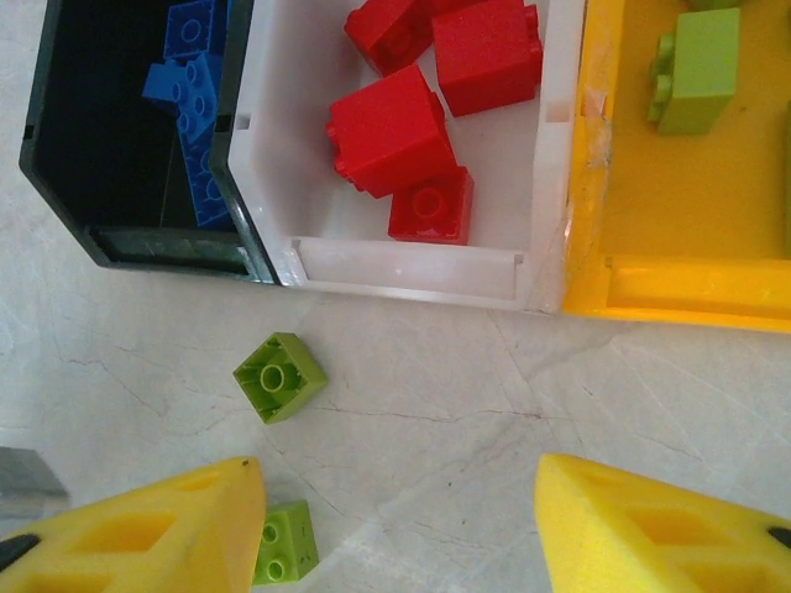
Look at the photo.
Input: I want to touch the white container seen at (281, 178). How should I move, in my own frame? Write numbers in words.
Output: Five centimetres left / three centimetres up / thirteen centimetres forward
Input: Am I, at my fingertips, closer than 20 centimetres to the red lego seen at (386, 130)?
Output: Yes
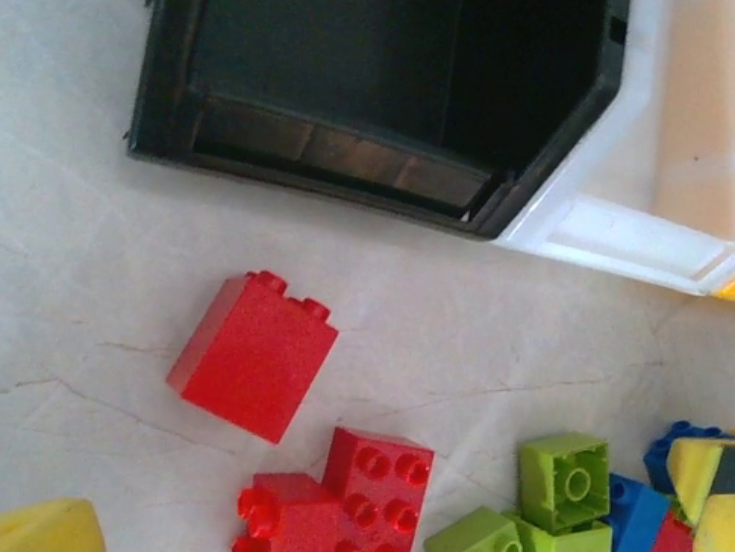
Input: I want to touch the red lego seen at (285, 551). How should I move, in my own frame? Write numbers in words.
Output: Three centimetres left / seven centimetres down / six centimetres forward
Input: Am I, at my fingertips, closer than 17 centimetres to the red plastic brick seen at (247, 366)?
Output: Yes
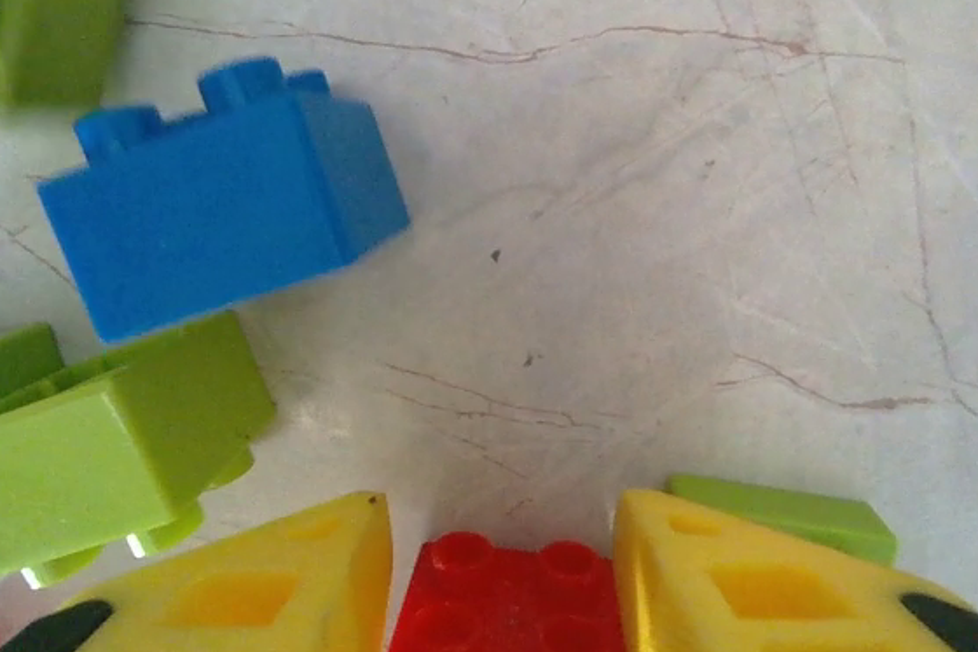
Input: I want to touch the blue brick seen at (240, 200). How should I move, in my own frame? Write numbers in words.
Output: Three centimetres left / five centimetres up / zero centimetres back
